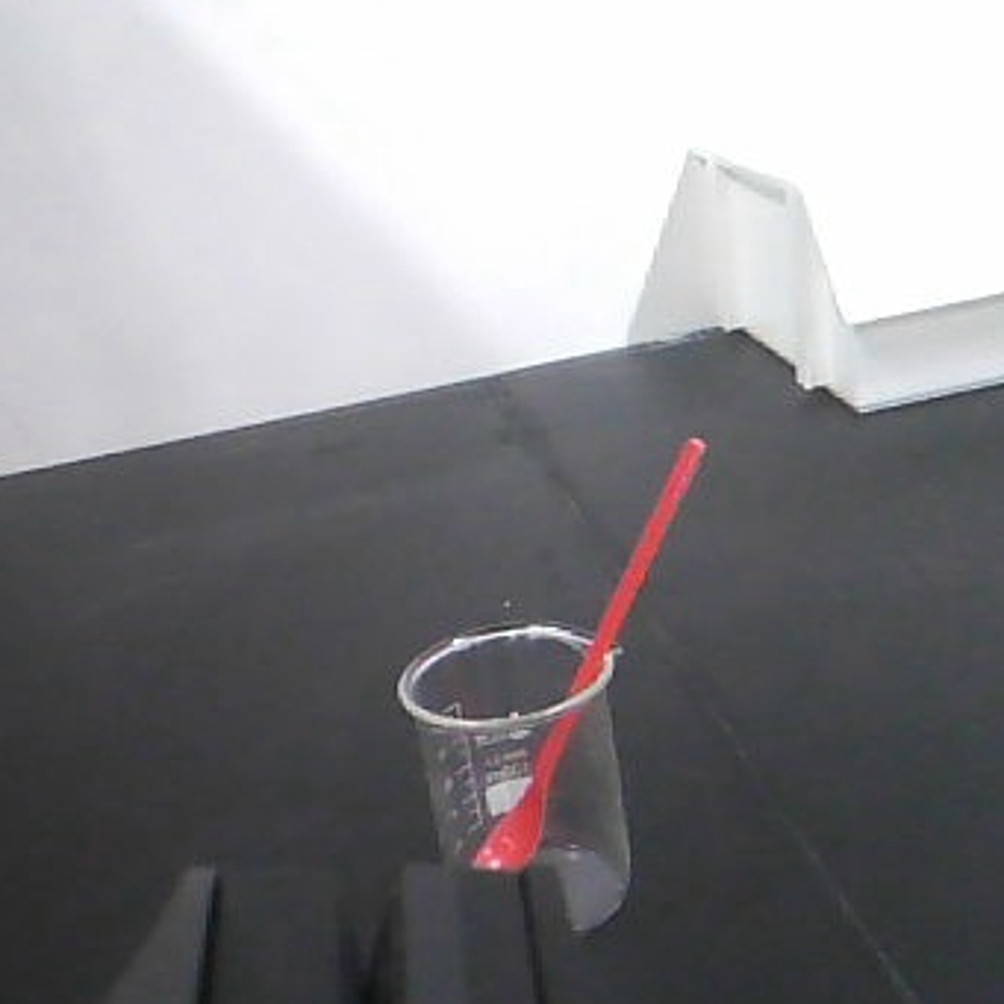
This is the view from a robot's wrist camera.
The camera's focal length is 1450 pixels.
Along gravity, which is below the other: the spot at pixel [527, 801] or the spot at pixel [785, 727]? spot at pixel [785, 727]
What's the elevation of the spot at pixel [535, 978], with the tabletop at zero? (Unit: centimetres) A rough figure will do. 19
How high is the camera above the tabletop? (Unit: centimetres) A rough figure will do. 25
